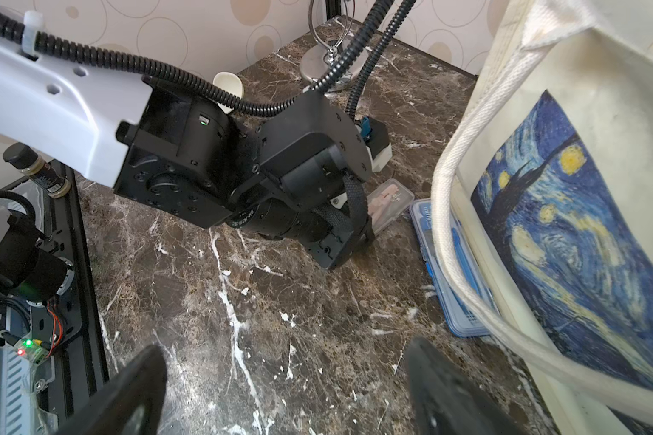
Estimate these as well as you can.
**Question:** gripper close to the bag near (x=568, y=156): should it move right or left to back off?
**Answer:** left

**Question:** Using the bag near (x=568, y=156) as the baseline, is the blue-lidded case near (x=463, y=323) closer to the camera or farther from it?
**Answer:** farther

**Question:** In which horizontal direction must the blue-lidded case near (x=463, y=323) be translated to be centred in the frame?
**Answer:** left

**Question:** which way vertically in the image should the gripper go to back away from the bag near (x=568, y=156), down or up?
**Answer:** down

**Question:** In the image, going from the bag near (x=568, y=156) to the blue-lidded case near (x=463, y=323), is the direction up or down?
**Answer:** down

